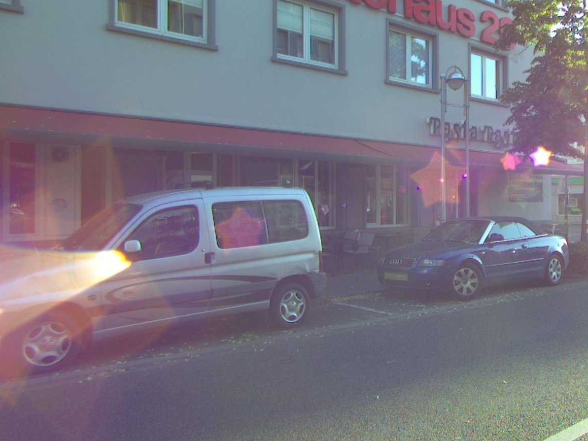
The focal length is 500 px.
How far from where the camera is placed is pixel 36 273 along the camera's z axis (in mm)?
5049

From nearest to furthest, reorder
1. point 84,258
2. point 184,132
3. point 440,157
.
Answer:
point 84,258
point 184,132
point 440,157

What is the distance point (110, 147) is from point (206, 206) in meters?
4.53

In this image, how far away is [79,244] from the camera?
236 inches

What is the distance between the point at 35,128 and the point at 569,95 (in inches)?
467

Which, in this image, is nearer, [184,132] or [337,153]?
[184,132]

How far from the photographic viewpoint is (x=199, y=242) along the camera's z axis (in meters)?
5.85

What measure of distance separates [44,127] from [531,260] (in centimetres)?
841

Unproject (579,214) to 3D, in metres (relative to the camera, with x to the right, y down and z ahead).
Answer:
(7.51, -0.13, 12.29)

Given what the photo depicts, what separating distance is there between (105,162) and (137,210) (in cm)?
490

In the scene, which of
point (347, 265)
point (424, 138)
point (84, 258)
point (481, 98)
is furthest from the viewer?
point (481, 98)

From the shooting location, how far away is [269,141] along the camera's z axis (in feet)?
31.6

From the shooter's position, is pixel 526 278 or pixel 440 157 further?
pixel 440 157

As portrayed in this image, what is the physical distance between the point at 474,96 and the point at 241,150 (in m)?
9.08

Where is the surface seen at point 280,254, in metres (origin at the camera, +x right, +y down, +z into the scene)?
(-0.15, 0.40, 6.37)

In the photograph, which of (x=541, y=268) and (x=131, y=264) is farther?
(x=541, y=268)

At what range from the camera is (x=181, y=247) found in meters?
5.78

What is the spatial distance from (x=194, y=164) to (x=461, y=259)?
986cm

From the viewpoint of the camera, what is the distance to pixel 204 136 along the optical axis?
29.4ft

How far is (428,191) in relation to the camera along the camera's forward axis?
13.9 m

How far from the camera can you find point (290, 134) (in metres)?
11.0

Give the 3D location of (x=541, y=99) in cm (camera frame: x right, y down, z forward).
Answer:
(647, -303, 1221)

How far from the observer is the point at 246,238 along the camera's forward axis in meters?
6.65
